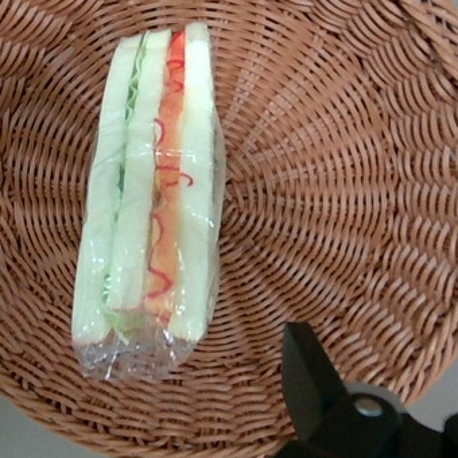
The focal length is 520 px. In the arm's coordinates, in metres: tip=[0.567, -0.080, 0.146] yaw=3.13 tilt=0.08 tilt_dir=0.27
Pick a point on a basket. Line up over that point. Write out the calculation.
Basket: pixel (371, 170)
Where the gripper would land: (141, 301)
Gap right in the image: about 0.110 m
Gap up in the image: about 0.023 m
Image right, in the arm's axes = (cos(yaw), sin(yaw)) = (cos(3.13), sin(3.13)) = (-1.000, 0.012)
Image up, in the arm's axes = (-sin(yaw), cos(yaw)) = (-0.012, -1.000)
Move = gap right * image right + gap up * image up = 0.110 * (-1.000, 0.012) + 0.023 * (-0.012, -1.000) = (-0.110, -0.022) m
Goal = tip + move = (0.567, -0.080) + (-0.110, -0.022) = (0.457, -0.102) m
Distance to move = sqrt((-0.110)^2 + (-0.022)^2) = 0.112 m
Lined up already (within 0.02 m)? 0.112 >= 0.02, so no
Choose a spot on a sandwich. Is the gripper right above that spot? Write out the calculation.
Sandwich: pixel (152, 202)
Where the gripper would land: (141, 301)
Gap right in the image: about 0.002 m
Gap up in the image: about 0.029 m
Image right, in the arm's axes = (cos(yaw), sin(yaw)) = (cos(3.13), sin(3.13)) = (-1.000, 0.012)
Image up, in the arm's axes = (-sin(yaw), cos(yaw)) = (-0.012, -1.000)
Move = gap right * image right + gap up * image up = 0.002 * (-1.000, 0.012) + 0.029 * (-0.012, -1.000) = (-0.002, -0.029) m
Goal = tip + move = (0.567, -0.080) + (-0.002, -0.029) = (0.565, -0.109) m
Distance to move = sqrt((-0.002)^2 + (-0.029)^2) = 0.029 m
Lined up (within 0.02 m)? 0.029 >= 0.02, so no
